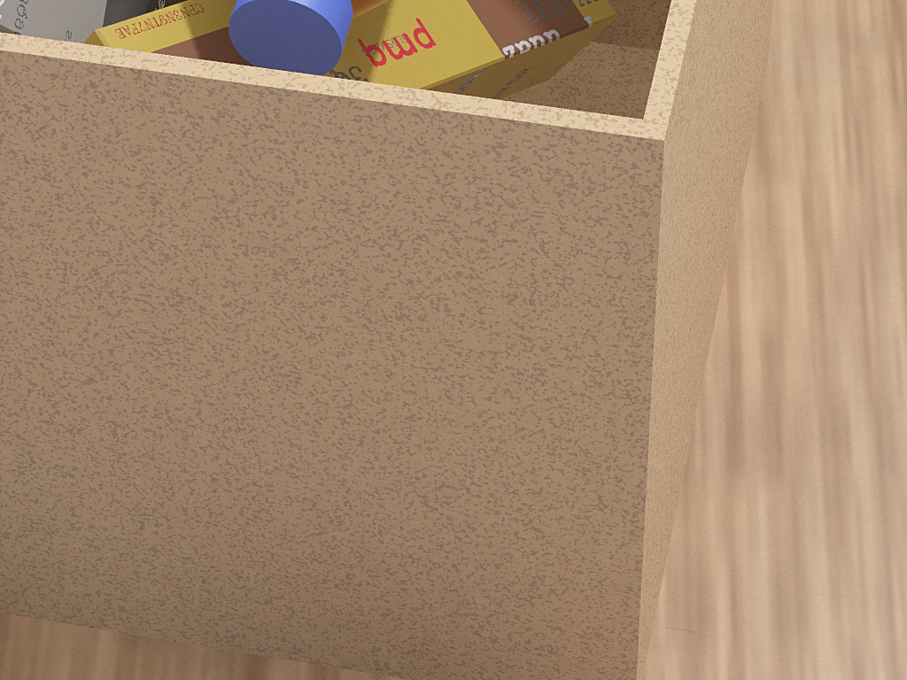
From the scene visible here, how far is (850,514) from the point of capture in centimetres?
88.9

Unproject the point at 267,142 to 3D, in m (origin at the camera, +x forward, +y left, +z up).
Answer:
(0.705, 0.042, 0.045)

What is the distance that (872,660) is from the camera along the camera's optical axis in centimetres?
85.6

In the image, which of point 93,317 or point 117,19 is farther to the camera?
point 117,19

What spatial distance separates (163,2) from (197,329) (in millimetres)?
209

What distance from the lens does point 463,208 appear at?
0.708 metres

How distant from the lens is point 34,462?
2.673ft

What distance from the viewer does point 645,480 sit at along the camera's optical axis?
768mm

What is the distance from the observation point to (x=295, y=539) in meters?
0.816

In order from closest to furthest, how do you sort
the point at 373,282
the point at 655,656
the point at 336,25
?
the point at 373,282
the point at 336,25
the point at 655,656

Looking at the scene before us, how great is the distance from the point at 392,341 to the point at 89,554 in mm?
137

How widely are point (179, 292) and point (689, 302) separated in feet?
0.481

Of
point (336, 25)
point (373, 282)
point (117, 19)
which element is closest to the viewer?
point (373, 282)

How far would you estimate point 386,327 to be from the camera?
0.745m

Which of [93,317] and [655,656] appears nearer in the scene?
[93,317]

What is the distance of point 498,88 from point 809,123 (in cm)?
11.9

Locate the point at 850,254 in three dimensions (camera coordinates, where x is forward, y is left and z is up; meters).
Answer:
(0.955, -0.121, 0.026)

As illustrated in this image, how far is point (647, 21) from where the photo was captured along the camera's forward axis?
1.003m

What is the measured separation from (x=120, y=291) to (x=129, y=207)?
0.031 metres

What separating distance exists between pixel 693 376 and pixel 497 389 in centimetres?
14.0

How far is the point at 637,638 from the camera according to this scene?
2.684ft

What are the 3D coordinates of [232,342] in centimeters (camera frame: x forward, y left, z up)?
(76.1, 5.4, -0.1)
